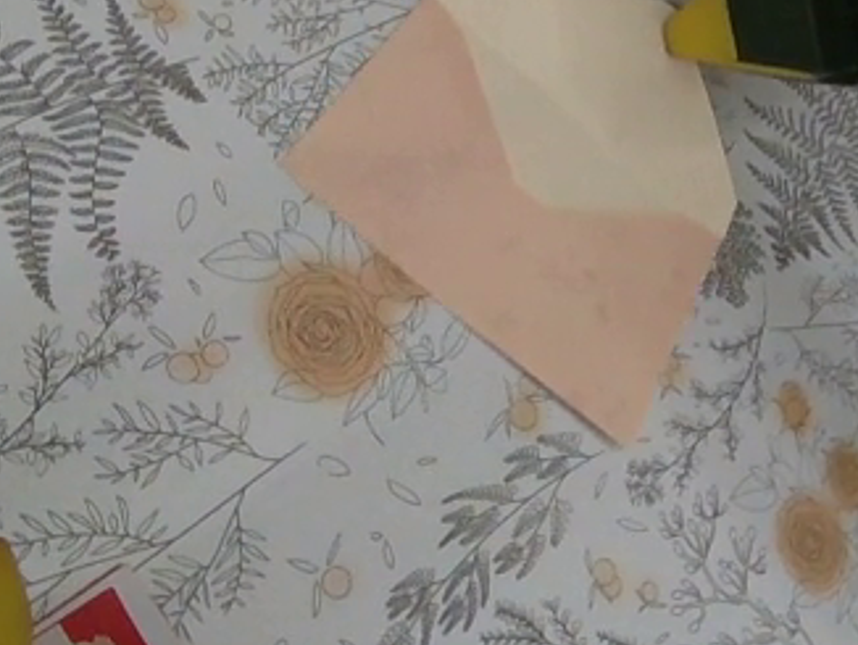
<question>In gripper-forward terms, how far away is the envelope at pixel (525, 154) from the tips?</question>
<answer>Around 0.306 meters.</answer>
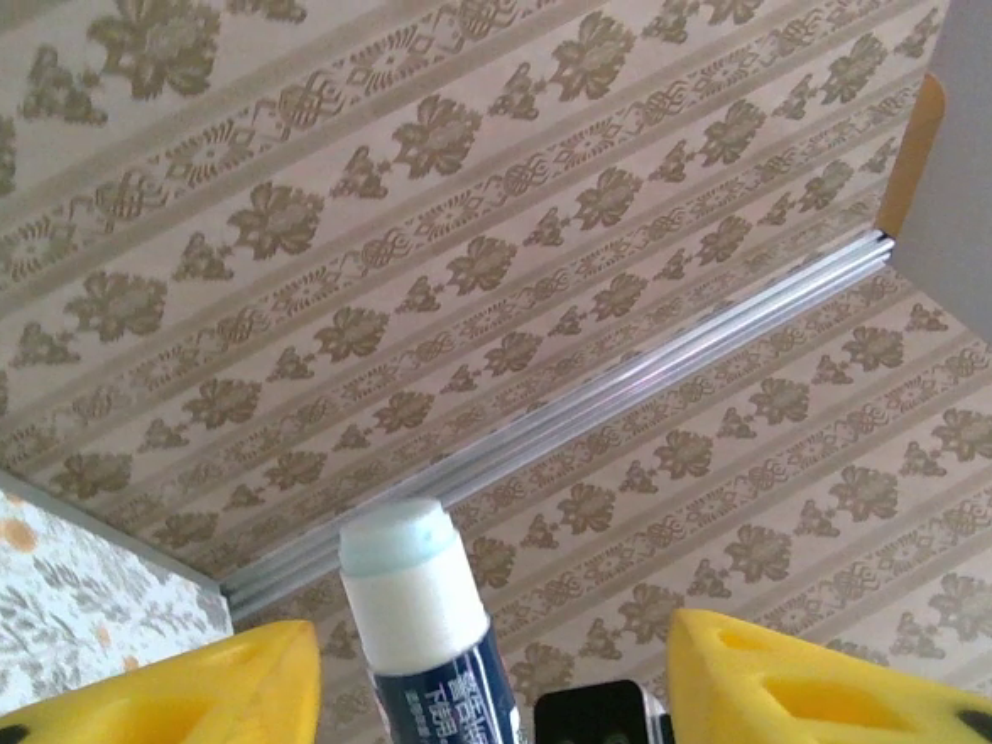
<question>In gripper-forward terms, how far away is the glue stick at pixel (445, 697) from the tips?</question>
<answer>Around 0.014 meters.</answer>
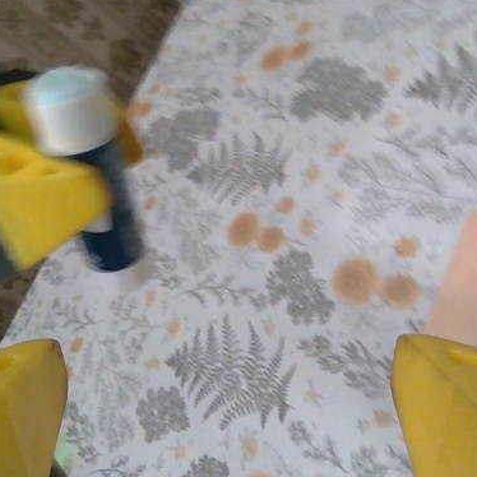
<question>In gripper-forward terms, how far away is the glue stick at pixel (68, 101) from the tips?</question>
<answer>Around 0.075 meters.</answer>
